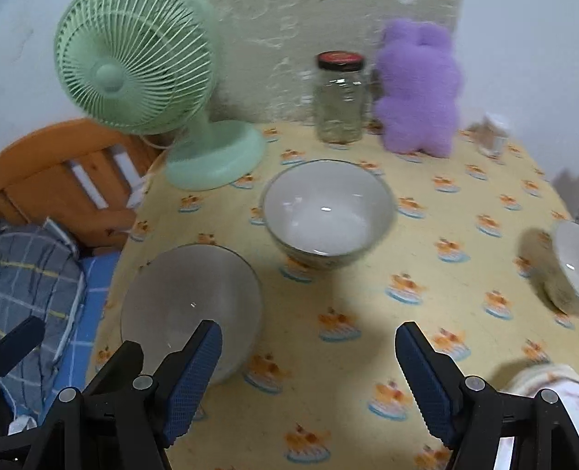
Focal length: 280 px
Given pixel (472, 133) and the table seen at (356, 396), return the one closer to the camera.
the table seen at (356, 396)
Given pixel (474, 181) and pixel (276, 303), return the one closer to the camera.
pixel (276, 303)
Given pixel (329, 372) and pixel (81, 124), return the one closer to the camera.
pixel (329, 372)
